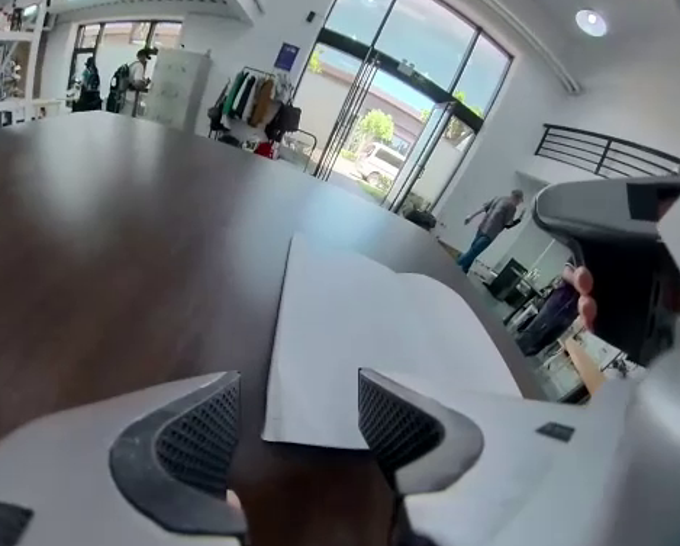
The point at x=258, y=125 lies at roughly 3.0m from the camera.
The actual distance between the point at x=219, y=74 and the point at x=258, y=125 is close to 1.2m.
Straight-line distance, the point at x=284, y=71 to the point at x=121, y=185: 4.1m.
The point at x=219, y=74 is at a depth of 2.5m.
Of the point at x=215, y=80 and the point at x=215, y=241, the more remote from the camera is the point at x=215, y=80.
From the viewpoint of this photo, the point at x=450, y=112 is 3.1m away.
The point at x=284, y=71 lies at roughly 2.7m from the camera.
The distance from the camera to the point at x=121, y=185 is 0.2m.
